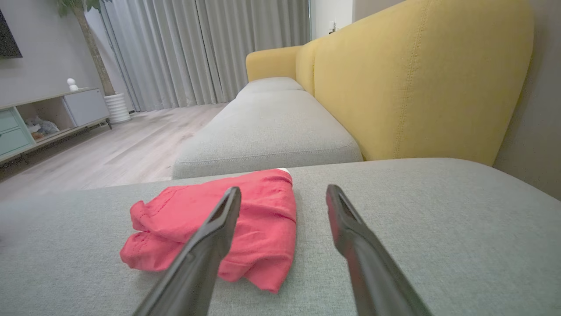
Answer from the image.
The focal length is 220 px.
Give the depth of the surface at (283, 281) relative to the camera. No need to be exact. 18 centimetres
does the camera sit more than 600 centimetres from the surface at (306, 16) no
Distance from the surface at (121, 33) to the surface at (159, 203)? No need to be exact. 404 centimetres
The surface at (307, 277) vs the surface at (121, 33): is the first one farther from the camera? no
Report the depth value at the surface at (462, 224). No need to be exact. 24 centimetres
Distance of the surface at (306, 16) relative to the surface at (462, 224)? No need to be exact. 357 centimetres
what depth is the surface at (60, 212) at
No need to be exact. 34 centimetres
